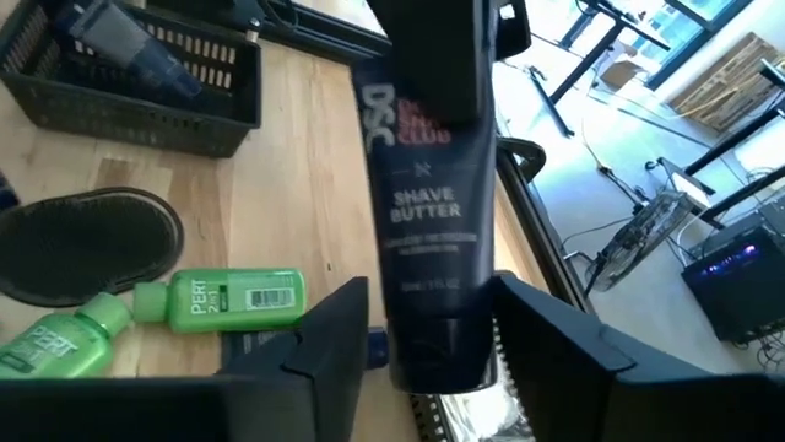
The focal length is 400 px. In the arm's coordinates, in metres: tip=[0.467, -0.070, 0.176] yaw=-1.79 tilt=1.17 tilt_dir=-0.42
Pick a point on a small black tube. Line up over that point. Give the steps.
Small black tube: at (429, 158)
Where the gripper would land: (438, 288)
Offset right in the picture ≈ -0.017 m
Offset up in the picture ≈ 0.013 m
Picture right, in the arm's axes = (cos(yaw), sin(yaw)) = (cos(-1.79), sin(-1.79)) = (-0.217, -0.976)
Picture up, in the arm's axes = (-sin(yaw), cos(yaw)) = (0.976, -0.217)
Move = offset right × picture right + offset up × picture up = -0.017 × (-0.217, -0.976) + 0.013 × (0.976, -0.217) = (0.016, 0.014) m
New position = tip + move = (0.467, -0.070) + (0.016, 0.014) = (0.483, -0.056) m
Length of the move = √(0.016² + 0.014²) = 0.021 m
Already lined up (within 0.02 m)? 0.021 ≥ 0.02, so no
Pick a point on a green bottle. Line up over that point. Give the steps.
Green bottle: at (216, 300)
Where the gripper would land: (438, 288)
Offset right in the picture ≈ -0.063 m
Offset up in the picture ≈ 0.067 m, after correcting for the viewing angle (in raw pixels, the point is below the landing spot)
Picture right, in the arm's axes = (cos(yaw), sin(yaw)) = (cos(-1.79), sin(-1.79)) = (-0.217, -0.976)
Picture up, in the arm's axes = (-sin(yaw), cos(yaw)) = (0.976, -0.217)
Move = offset right × picture right + offset up × picture up = -0.063 × (-0.217, -0.976) + 0.067 × (0.976, -0.217) = (0.079, 0.047) m
New position = tip + move = (0.467, -0.070) + (0.079, 0.047) = (0.546, -0.023) m
Length of the move = √(0.079² + 0.047²) = 0.092 m
Already lined up (within 0.02 m)? 0.092 ≥ 0.02, so no
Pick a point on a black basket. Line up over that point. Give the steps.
Black basket: at (80, 97)
Where the gripper would land: (438, 288)
Offset right in the picture ≈ -0.181 m
Offset up in the picture ≈ 0.168 m
Picture right, in the arm's axes = (cos(yaw), sin(yaw)) = (cos(-1.79), sin(-1.79)) = (-0.217, -0.976)
Picture up, in the arm's axes = (-sin(yaw), cos(yaw)) = (0.976, -0.217)
Move = offset right × picture right + offset up × picture up = -0.181 × (-0.217, -0.976) + 0.168 × (0.976, -0.217) = (0.203, 0.140) m
New position = tip + move = (0.467, -0.070) + (0.203, 0.140) = (0.670, 0.070) m
Length of the move = √(0.203² + 0.140²) = 0.247 m
Already lined up (within 0.02 m)? 0.247 ≥ 0.02, so no
